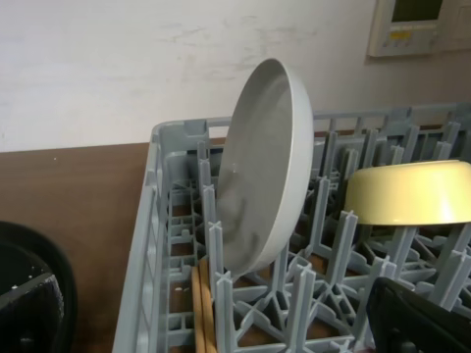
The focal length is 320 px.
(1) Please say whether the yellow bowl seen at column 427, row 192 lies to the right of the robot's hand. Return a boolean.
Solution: true
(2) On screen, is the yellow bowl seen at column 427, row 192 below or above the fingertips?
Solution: In the image, the yellow bowl seen at column 427, row 192 is above the fingertips.
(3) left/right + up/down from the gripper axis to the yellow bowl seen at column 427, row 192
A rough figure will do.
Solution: Move the gripper 0.17 meters to the right and 0.04 meters down.
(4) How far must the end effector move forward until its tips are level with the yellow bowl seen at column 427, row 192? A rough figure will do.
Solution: Around 0.15 meters to go.
